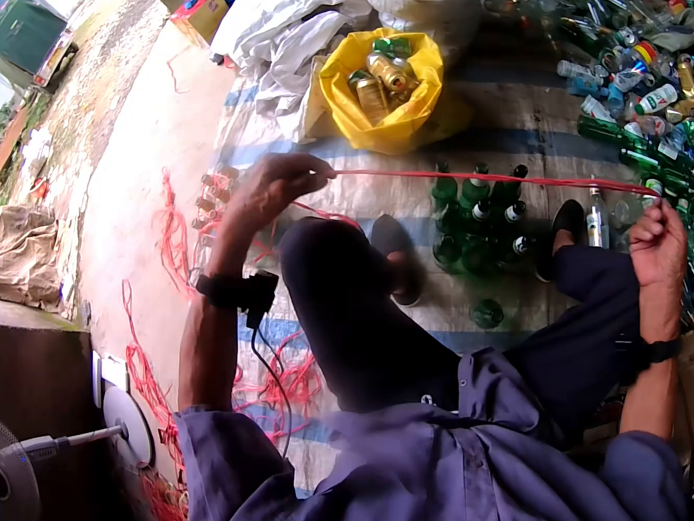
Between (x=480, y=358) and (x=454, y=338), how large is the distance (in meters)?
0.371

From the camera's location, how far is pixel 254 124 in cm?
113.0

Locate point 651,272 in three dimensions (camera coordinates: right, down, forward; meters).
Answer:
(0.366, 0.019, 0.257)

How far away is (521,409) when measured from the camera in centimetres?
36.3

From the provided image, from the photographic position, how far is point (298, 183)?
359 millimetres

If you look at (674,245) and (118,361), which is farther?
(118,361)

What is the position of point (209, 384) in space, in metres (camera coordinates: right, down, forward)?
(-0.158, 0.138, 0.320)

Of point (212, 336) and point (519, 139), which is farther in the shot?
point (519, 139)

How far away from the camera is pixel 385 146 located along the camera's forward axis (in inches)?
30.56

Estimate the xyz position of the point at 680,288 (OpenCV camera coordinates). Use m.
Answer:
(0.386, 0.038, 0.220)

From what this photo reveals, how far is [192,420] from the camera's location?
27.8 cm

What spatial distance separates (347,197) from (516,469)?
833mm

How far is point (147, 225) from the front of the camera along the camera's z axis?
1.227 meters

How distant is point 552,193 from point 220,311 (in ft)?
2.947

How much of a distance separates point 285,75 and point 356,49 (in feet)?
0.833

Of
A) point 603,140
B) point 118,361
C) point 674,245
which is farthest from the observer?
point 118,361

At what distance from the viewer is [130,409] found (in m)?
1.081

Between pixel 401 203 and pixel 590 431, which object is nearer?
pixel 590 431

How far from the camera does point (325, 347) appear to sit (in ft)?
1.498

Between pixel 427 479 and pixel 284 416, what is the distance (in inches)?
29.15

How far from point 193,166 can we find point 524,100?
1.278 m

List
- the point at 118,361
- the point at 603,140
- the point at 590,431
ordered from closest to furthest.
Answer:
the point at 590,431 < the point at 603,140 < the point at 118,361

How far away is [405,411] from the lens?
16.15 inches
